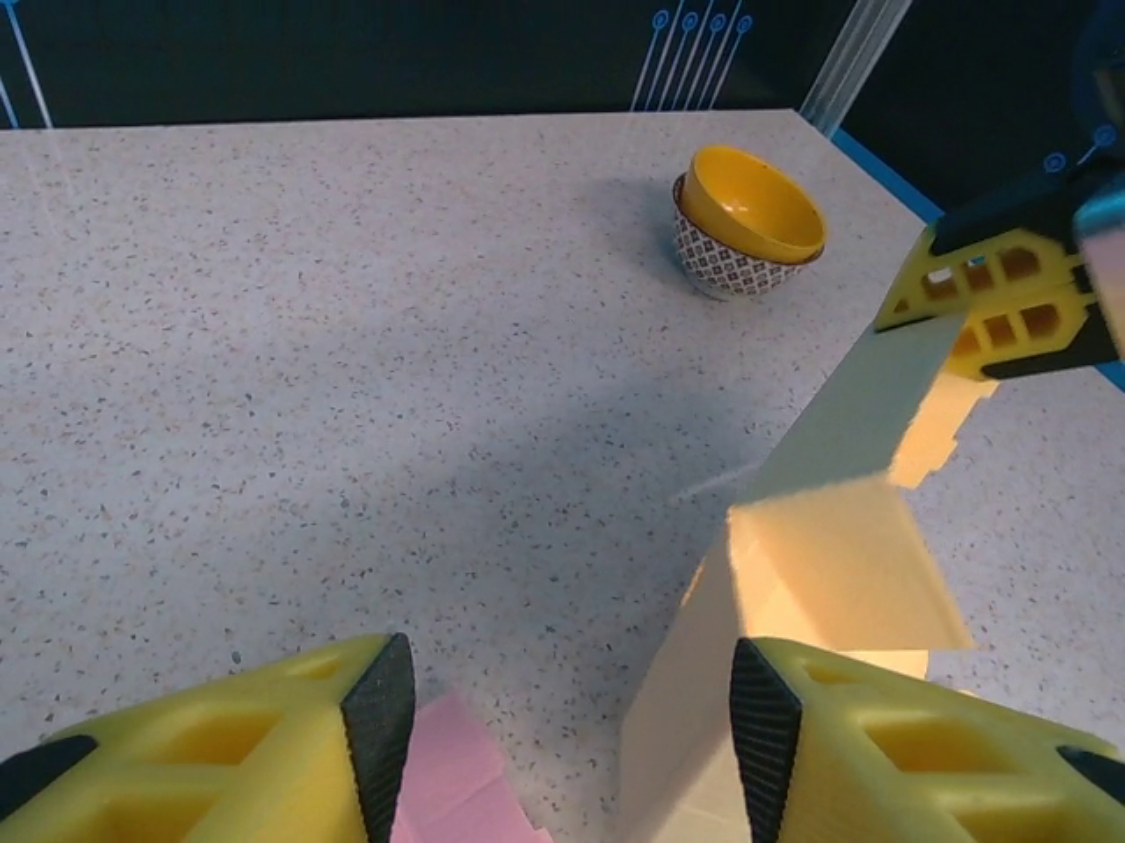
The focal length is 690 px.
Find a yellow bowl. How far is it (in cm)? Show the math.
Position in the image: (740, 197)
Edges: (686, 174), (823, 242)
Apparent size = √((823 − 686)² + (242 − 174)²) = 153 px
Real size ≈ 11.2 cm
Distance = focal length × real size ÷ apparent size = 690 × 11.2 ÷ 153 = 50.5 cm
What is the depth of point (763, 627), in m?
0.153
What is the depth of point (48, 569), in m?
0.285
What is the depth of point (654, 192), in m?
0.604
